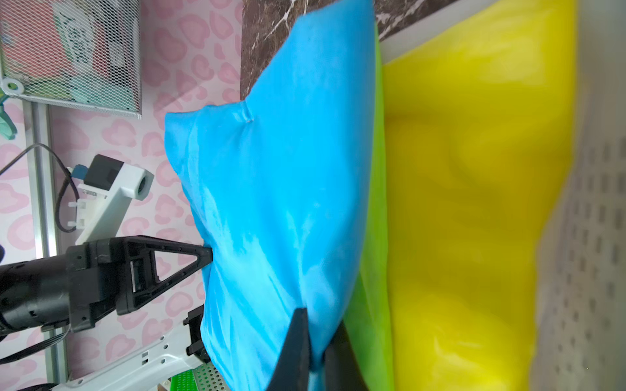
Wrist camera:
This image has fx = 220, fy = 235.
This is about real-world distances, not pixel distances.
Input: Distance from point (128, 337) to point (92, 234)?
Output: 0.610m
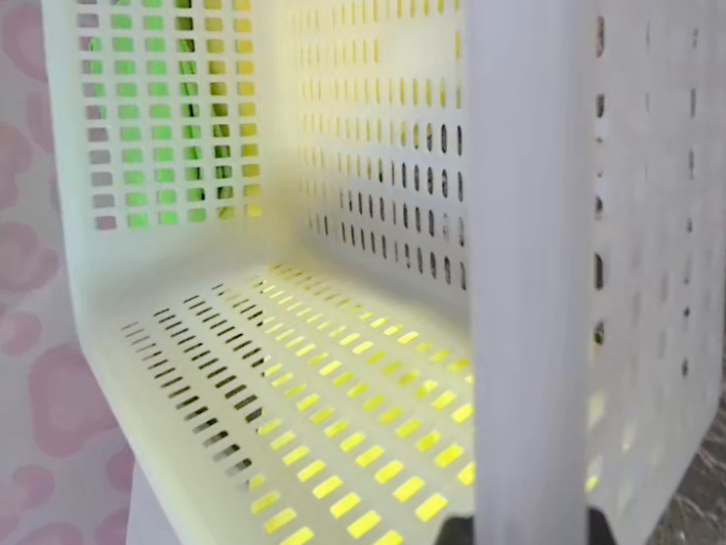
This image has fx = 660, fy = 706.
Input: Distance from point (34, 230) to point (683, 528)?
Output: 0.627m
